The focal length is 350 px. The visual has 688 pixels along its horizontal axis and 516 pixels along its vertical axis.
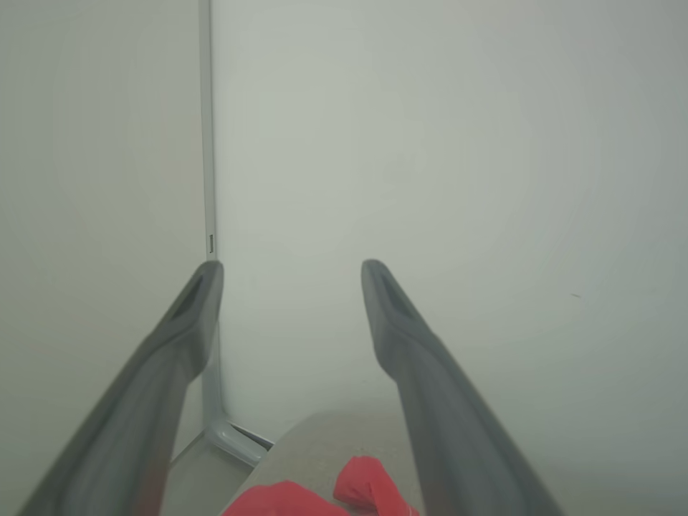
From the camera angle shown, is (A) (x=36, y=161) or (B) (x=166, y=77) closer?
(A) (x=36, y=161)

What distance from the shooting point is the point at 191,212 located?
648 mm

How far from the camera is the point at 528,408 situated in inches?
21.79

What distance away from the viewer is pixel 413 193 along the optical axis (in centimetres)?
54.8

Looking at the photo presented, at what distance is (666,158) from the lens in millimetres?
424

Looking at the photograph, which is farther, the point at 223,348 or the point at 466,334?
the point at 223,348

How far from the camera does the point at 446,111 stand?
50.3cm

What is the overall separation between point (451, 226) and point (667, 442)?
402mm

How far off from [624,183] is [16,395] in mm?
822

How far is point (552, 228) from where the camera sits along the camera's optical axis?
0.489 metres

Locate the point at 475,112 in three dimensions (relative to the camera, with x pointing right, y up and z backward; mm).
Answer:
(179, 199, -490)

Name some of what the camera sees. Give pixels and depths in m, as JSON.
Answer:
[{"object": "shirt", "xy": [370, 488], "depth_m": 0.300}]

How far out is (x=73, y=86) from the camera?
0.422 metres

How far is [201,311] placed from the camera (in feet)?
0.273

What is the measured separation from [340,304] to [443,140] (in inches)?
12.75

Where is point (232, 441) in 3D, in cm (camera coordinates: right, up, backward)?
(-26.1, -43.1, -80.6)

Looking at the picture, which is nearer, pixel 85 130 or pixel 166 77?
pixel 85 130

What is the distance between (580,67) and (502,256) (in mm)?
252
